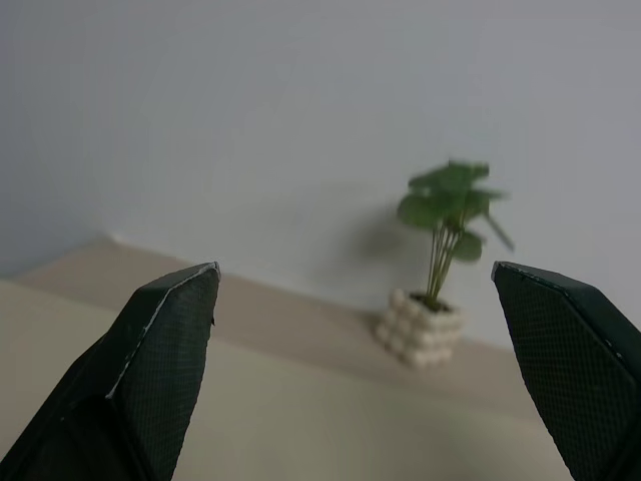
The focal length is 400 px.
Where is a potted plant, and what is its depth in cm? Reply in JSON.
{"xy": [419, 328], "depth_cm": 51.4}
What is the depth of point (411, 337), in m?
0.52
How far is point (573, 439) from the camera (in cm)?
7.0
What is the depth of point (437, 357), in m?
0.53
